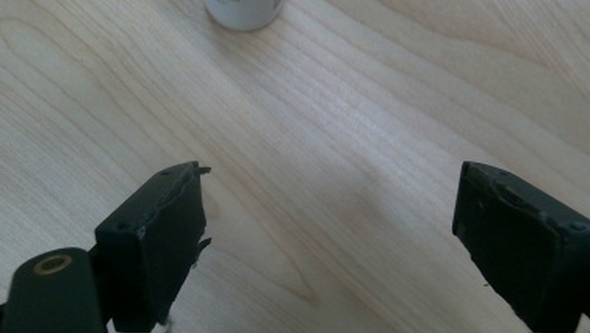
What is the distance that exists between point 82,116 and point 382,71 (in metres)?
0.112

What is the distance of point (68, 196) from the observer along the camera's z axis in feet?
0.398

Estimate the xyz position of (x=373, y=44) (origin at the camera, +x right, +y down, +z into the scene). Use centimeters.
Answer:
(3.0, -4.7, 13.0)

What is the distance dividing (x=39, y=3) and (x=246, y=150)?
0.294 feet

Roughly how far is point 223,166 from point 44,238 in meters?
0.067

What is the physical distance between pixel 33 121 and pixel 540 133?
0.193 meters

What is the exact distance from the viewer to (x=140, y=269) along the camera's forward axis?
6.5cm

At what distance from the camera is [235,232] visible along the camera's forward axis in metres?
0.126

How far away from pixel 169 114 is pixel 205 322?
7.7 centimetres

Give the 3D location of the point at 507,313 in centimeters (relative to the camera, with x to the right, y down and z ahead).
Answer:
(8.6, 5.9, 13.5)

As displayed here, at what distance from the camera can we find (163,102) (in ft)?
0.407

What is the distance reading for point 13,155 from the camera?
4.73 inches

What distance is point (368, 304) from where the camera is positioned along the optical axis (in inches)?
5.12

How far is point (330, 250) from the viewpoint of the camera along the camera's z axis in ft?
0.423

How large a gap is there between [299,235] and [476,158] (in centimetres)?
7.6

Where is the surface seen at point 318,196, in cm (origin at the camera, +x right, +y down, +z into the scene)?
(0.9, 1.1, 12.9)

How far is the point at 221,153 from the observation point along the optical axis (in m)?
0.126

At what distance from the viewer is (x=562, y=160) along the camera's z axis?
13.7 cm
